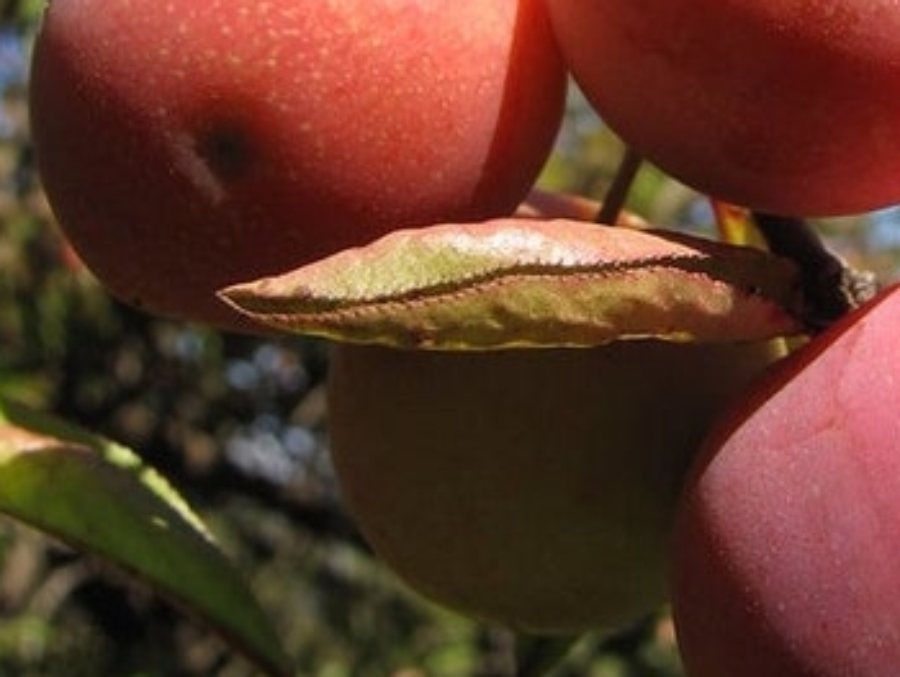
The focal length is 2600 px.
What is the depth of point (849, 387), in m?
0.18
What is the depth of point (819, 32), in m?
0.18
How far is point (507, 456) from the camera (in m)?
0.20
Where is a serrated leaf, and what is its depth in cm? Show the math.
Location: (531, 289)
Edges: (222, 294), (798, 284)
Apparent size = √((798 - 222)² + (294 - 284)²) = 576 px
Physical size ≈ 3.9 cm
Distance = focal length · physical size / apparent size = 2600 · 3.9 / 576 = 17.6 cm
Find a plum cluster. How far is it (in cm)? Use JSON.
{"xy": [793, 495], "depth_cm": 18.1}
